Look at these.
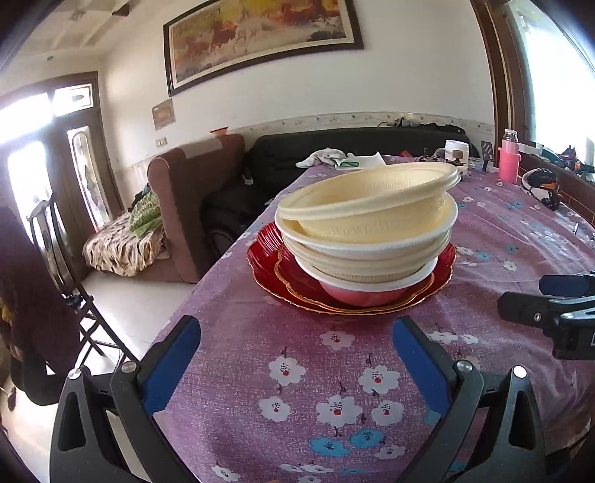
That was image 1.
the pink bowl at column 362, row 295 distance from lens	16 centimetres
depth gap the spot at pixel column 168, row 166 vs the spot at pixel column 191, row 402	94 centimetres
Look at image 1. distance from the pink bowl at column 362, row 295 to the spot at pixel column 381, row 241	5 centimetres
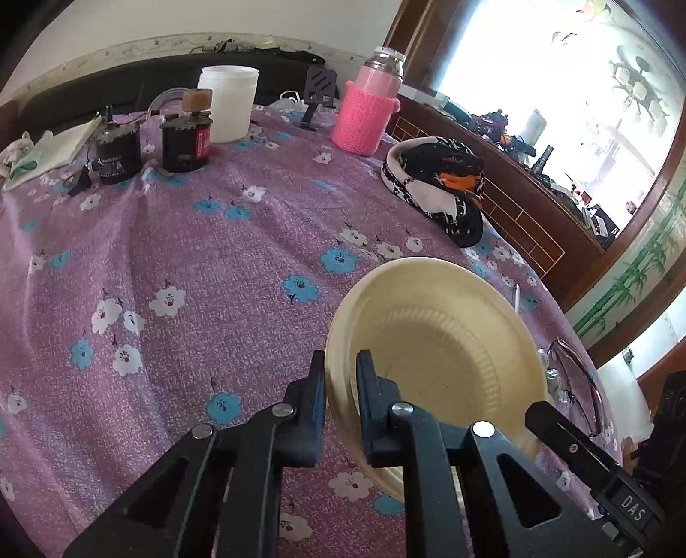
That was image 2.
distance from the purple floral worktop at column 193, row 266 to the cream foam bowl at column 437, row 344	18 centimetres
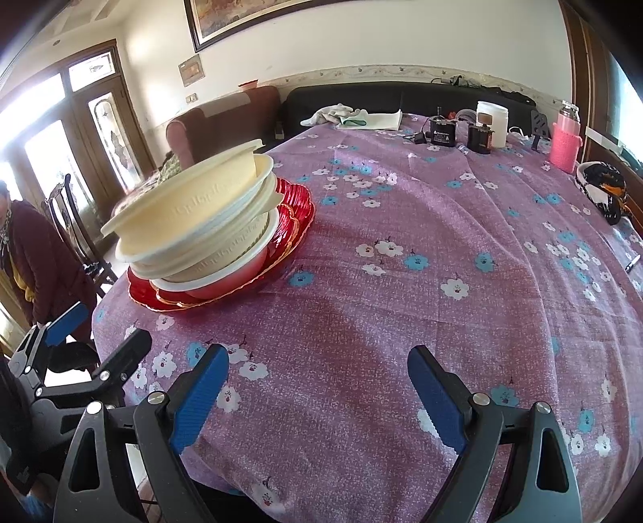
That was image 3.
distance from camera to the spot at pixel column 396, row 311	18 centimetres
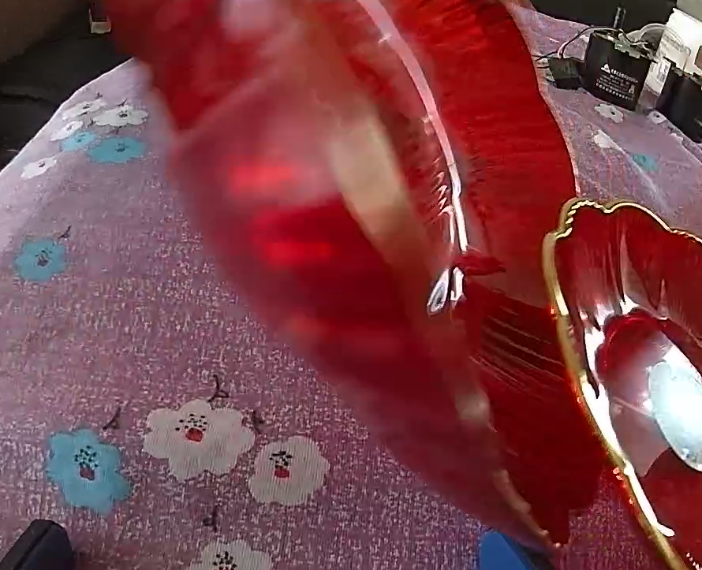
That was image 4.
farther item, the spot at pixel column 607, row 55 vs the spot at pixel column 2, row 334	The spot at pixel column 607, row 55
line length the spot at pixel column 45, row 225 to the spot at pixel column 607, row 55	43 centimetres
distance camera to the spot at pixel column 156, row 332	14 centimetres
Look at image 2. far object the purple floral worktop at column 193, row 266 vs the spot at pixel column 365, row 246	The spot at pixel column 365, row 246
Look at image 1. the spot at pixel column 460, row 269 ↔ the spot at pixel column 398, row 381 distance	16 centimetres
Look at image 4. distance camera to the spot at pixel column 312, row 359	14 centimetres
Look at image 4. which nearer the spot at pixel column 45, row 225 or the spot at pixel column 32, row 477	The spot at pixel column 32, row 477
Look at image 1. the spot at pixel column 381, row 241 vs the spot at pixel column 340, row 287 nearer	The spot at pixel column 381, row 241
